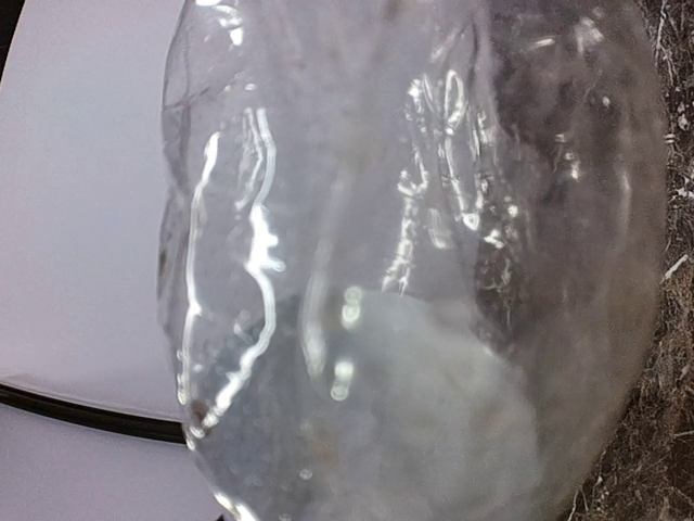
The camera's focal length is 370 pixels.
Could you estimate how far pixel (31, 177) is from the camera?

The scene depth at pixel (31, 177) is 486 millimetres.

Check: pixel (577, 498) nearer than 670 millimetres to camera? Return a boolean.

True

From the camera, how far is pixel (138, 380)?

Looking through the camera, pixel (138, 380) is about 567 millimetres away.

